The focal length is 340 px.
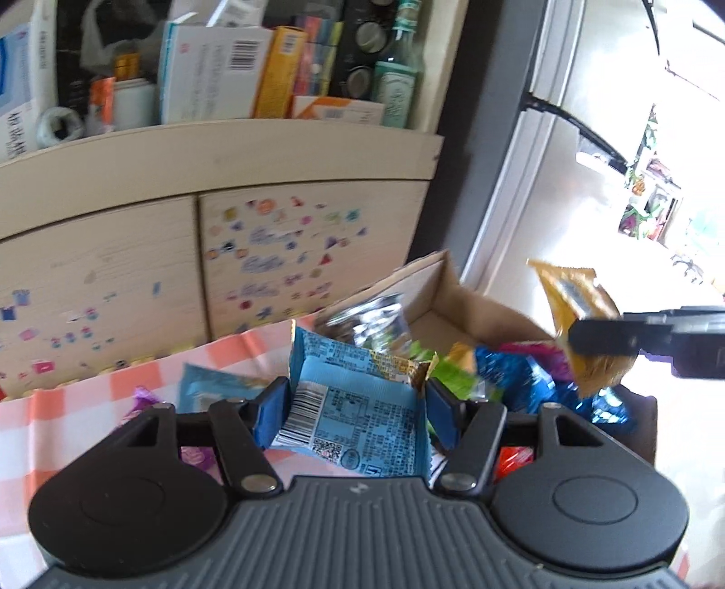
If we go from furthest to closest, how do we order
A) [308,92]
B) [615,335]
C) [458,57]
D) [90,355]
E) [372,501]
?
[458,57], [308,92], [90,355], [615,335], [372,501]

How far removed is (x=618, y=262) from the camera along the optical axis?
6.406ft

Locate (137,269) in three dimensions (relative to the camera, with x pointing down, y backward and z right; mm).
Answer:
(-29, -239, -186)

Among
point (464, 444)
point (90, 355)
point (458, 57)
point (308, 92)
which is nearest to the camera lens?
point (464, 444)

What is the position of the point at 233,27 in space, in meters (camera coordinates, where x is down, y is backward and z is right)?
(-0.193, -0.165, -0.087)

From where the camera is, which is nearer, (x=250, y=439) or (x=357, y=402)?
(x=250, y=439)

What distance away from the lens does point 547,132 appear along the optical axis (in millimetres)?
297

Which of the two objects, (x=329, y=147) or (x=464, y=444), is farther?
(x=329, y=147)

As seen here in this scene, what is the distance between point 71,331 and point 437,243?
48.5 cm

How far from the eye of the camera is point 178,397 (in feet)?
0.719

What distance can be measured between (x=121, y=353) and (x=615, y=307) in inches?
16.11

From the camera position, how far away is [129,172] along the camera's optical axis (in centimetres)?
19.2

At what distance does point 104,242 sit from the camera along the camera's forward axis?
20.8cm

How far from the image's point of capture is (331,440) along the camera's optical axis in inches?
5.00

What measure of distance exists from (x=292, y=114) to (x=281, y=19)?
115mm

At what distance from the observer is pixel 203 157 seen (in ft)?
0.731

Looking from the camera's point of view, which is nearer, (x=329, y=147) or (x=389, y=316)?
(x=389, y=316)

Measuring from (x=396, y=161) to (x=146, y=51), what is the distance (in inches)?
10.83

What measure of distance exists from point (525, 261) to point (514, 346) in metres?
0.202

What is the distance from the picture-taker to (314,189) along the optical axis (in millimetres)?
302

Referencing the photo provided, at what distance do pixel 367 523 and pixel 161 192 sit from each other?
0.851 feet

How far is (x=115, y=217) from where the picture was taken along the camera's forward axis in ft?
0.669

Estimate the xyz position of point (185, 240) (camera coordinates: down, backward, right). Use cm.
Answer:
(-5.3, -25.5, -14.5)
